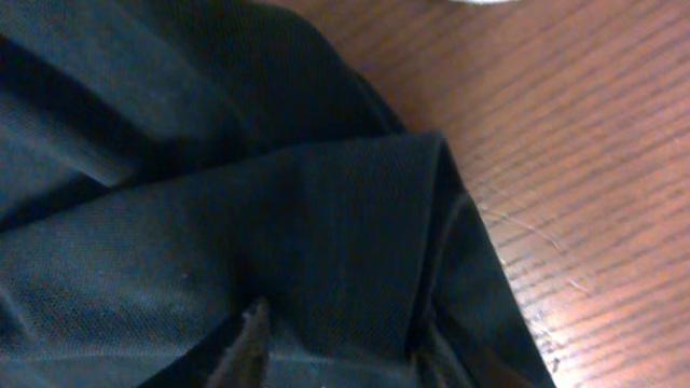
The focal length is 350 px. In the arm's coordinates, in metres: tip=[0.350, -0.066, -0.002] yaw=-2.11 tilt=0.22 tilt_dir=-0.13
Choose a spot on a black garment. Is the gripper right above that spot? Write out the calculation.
Black garment: at (221, 181)
Where the gripper would land: (341, 320)
Offset right in the image ~ -0.032 m
Offset up in the image ~ 0.037 m
Image right, in the arm's axes = (cos(yaw), sin(yaw)) = (cos(-2.11), sin(-2.11)) = (-0.513, -0.858)
Image up, in the arm's axes = (-sin(yaw), cos(yaw)) = (0.858, -0.513)
Move = offset right * image right + offset up * image up = -0.032 * (-0.513, -0.858) + 0.037 * (0.858, -0.513) = (0.048, 0.008) m
Goal = tip + move = (0.350, -0.066) + (0.048, 0.008) = (0.398, -0.058) m
Length of the move = sqrt(0.048**2 + 0.008**2) = 0.049 m
Lined up (within 0.02 m)? 0.049 >= 0.02, so no
